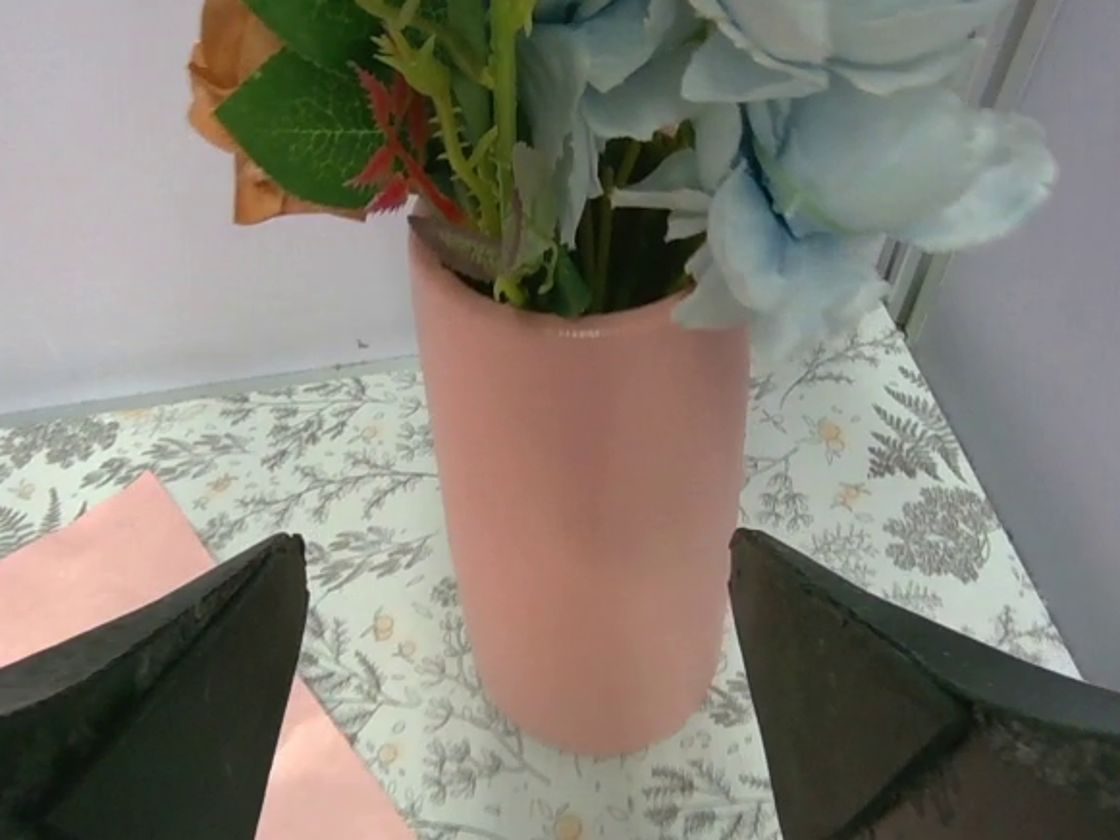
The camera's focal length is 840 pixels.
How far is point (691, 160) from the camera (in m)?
0.156
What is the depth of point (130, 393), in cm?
56.4
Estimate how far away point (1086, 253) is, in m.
0.391
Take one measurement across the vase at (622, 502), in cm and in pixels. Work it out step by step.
Actual size ≈ 9.5 cm
Edge pixels: (442, 493), (737, 508)
Size in pixels = sqrt((737 - 442)^2 + (508 - 493)^2) = 295 px
